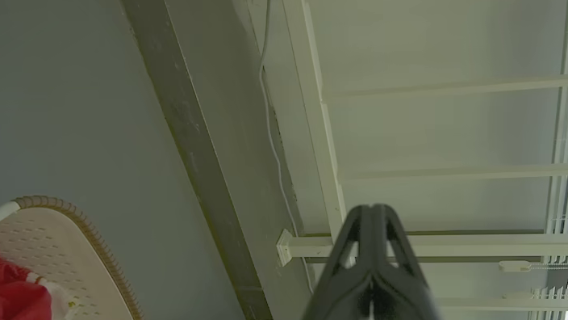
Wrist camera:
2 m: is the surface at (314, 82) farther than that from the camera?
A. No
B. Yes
A
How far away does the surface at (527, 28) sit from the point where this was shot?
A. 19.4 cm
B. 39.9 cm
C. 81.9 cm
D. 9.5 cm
C
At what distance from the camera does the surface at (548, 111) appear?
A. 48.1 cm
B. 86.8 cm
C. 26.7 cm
B
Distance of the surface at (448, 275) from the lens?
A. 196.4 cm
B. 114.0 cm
B
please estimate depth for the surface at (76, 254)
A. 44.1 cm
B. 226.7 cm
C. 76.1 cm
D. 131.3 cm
A
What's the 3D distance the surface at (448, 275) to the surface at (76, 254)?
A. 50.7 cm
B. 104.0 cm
B
